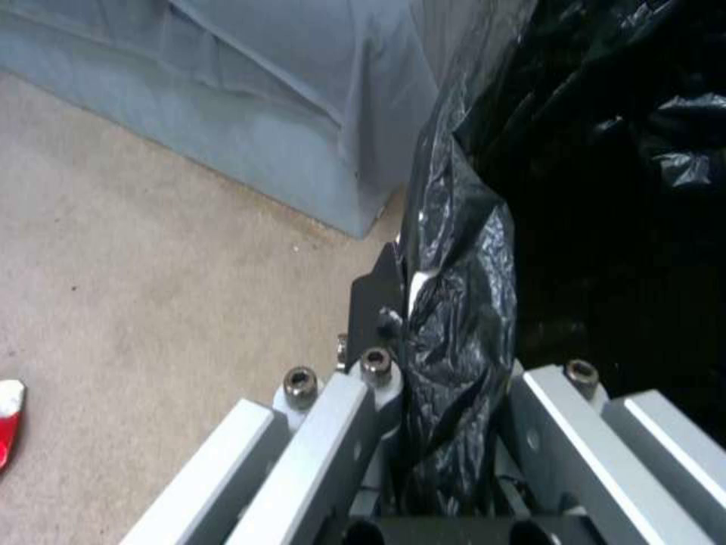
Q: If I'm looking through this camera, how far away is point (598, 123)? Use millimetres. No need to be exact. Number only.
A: 175
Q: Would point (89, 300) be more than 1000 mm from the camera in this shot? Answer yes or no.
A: No
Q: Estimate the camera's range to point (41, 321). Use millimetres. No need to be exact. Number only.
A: 588
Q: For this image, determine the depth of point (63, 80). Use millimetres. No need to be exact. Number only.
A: 862
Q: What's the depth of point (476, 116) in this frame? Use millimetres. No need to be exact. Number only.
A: 120
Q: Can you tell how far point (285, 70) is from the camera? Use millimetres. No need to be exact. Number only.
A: 471
